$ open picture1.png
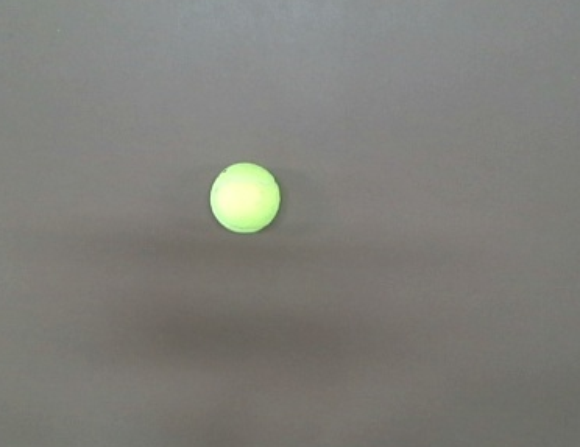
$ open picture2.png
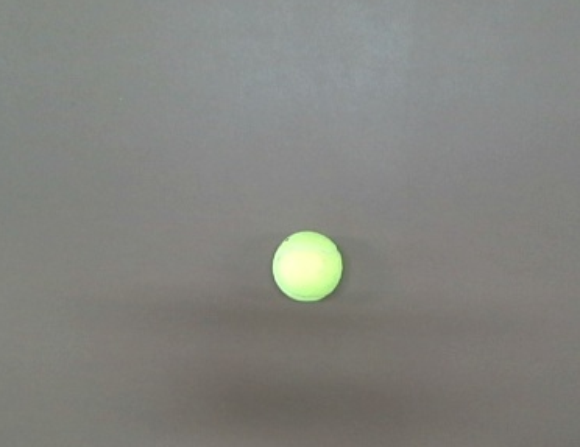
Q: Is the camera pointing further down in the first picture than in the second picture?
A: Yes
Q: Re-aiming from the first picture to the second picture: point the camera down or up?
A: Up
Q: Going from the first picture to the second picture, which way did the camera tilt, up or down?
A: Up
